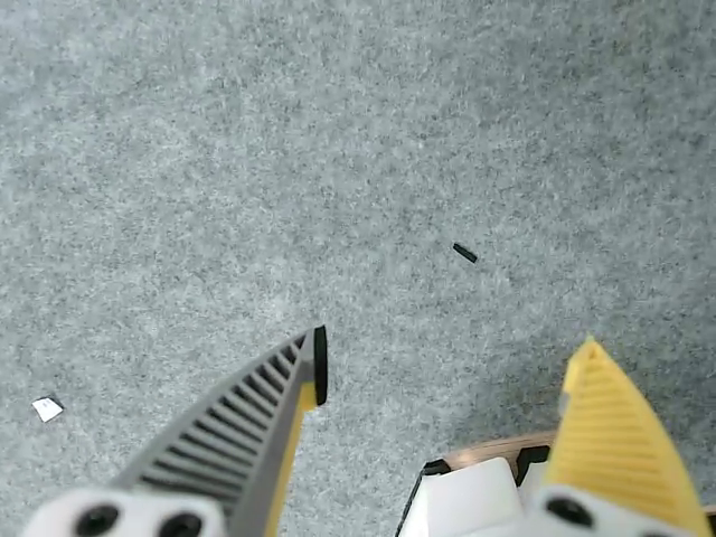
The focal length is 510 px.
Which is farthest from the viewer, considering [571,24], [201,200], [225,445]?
[201,200]

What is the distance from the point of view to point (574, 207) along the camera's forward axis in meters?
0.228

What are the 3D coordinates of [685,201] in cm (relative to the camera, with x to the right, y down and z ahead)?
(14.8, -2.7, 22.3)

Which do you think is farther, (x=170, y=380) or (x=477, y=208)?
(x=170, y=380)

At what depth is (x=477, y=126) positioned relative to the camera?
0.226 metres

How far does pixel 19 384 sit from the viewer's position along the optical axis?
10.92 inches

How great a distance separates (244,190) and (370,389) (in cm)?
11.6

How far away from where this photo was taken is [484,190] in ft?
0.757

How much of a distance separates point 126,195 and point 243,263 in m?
0.066

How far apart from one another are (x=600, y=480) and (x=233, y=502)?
61 millimetres

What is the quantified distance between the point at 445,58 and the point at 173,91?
12.4 cm

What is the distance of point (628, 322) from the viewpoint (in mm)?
236

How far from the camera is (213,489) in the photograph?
0.080 m

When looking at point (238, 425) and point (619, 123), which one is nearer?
point (238, 425)

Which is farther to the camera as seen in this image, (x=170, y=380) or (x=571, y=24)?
(x=170, y=380)

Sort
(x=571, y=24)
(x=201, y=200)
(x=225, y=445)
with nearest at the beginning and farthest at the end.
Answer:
(x=225, y=445) < (x=571, y=24) < (x=201, y=200)

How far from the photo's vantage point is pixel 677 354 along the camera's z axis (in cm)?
23.7

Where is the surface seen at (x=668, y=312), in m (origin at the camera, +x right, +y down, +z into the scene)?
(0.147, 0.023, 0.233)

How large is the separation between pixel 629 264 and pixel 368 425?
5.72 inches

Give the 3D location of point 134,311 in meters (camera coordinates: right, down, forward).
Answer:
(-0.108, 0.025, 0.262)

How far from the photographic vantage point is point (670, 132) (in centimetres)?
21.8

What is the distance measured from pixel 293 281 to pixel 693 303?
0.603ft

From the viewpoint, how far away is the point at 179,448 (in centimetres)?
8.7
